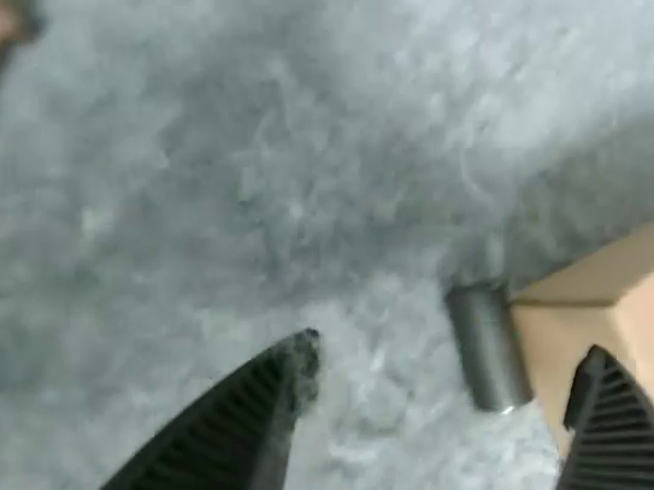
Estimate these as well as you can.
> depth of pixel (x=516, y=94) relative to pixel (x=224, y=449), how much more
Roughly 0.085 m
> Need depth of pixel (x=377, y=196) from the camera.
Roughly 0.163 m
> Say the depth of pixel (x=89, y=364).
Roughly 0.144 m
> Judging by depth only, is pixel (x=246, y=473) nearer to the viewer than pixel (x=585, y=17)?
Yep
> distance camera pixel (x=458, y=201)
Roughly 0.168 m
> Now find how far pixel (x=89, y=364) is from pixel (x=377, y=196).
Roughly 0.090 m
